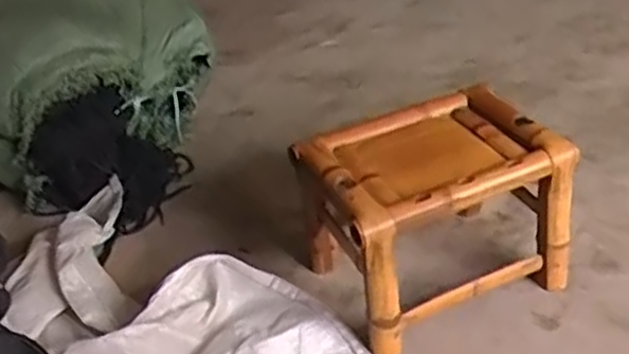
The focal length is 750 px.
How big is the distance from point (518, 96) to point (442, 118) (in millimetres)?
596

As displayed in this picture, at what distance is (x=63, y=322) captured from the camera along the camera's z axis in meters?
1.30

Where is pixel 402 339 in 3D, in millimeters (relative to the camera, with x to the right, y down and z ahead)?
(135, 248, 1139)

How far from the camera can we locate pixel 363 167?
1124 millimetres

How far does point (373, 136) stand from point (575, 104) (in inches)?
28.60

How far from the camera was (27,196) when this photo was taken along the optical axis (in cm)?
166.2

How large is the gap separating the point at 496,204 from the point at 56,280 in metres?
0.80

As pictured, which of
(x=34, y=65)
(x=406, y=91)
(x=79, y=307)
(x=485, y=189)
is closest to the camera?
(x=485, y=189)

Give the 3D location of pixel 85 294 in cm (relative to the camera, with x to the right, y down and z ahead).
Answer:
(-39.9, 20.4, 132.2)

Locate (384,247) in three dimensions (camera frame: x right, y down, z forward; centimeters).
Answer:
(9.8, 9.8, 104.4)

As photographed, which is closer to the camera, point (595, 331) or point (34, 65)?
point (595, 331)

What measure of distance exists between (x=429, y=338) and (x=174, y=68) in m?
1.00

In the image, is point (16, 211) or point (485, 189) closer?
point (485, 189)

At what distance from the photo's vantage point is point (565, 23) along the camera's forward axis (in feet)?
7.37

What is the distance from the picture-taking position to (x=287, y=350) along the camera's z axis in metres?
1.16

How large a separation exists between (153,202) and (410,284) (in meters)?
0.66

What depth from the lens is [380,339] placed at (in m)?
1.12

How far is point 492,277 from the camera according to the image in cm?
118.4

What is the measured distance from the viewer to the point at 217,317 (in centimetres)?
125.0

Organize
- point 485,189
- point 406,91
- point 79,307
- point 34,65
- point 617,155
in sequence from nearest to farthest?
point 485,189 < point 79,307 < point 617,155 < point 34,65 < point 406,91

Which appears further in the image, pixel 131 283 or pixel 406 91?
pixel 406 91

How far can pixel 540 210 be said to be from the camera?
3.921 feet

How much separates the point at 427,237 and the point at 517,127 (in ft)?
0.91
